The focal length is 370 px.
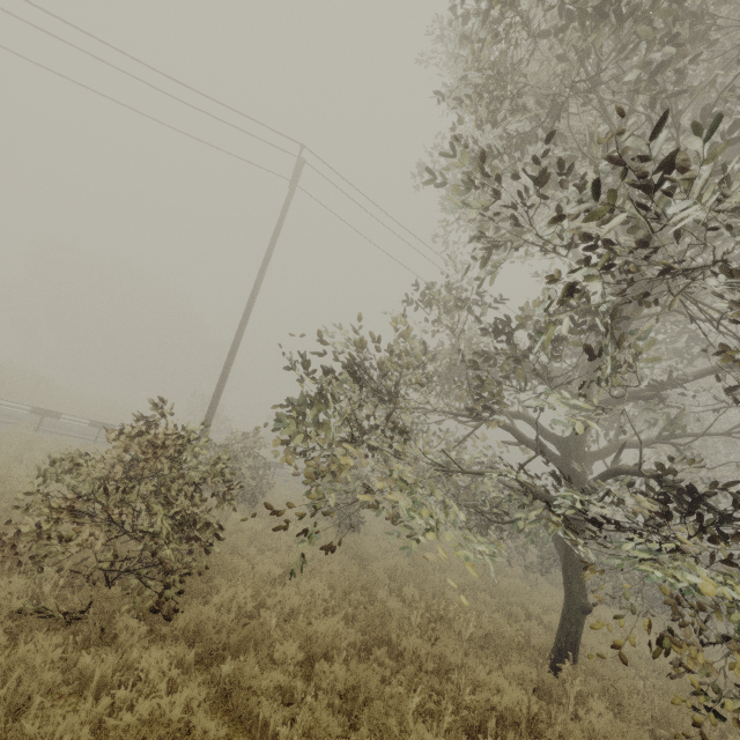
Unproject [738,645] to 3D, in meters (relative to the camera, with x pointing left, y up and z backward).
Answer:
(-3.66, -2.74, -3.68)

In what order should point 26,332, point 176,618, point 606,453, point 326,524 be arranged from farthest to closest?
point 26,332, point 326,524, point 606,453, point 176,618

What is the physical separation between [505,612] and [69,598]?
9.34 metres

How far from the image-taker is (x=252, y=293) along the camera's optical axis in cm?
1282

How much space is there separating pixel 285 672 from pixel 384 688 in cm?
155

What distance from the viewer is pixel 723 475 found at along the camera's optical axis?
16.3 meters

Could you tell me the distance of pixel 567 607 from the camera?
23.8ft

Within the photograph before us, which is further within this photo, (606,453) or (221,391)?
(221,391)

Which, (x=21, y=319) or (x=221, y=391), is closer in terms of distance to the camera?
(x=221, y=391)

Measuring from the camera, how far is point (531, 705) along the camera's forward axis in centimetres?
515

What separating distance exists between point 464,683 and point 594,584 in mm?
11237

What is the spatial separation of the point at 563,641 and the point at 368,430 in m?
5.51

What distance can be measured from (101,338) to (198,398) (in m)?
27.1

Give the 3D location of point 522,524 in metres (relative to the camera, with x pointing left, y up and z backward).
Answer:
(-2.53, -2.57, -6.16)

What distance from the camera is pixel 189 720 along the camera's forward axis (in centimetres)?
378

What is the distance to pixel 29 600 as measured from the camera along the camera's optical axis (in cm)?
500

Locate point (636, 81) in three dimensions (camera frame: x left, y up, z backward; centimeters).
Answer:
(-317, 343, -440)

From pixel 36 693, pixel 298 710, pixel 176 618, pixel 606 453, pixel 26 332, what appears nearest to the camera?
pixel 36 693

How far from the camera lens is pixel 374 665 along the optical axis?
5.74 meters

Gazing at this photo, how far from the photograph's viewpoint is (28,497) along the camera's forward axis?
7.85m

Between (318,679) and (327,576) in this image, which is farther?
(327,576)
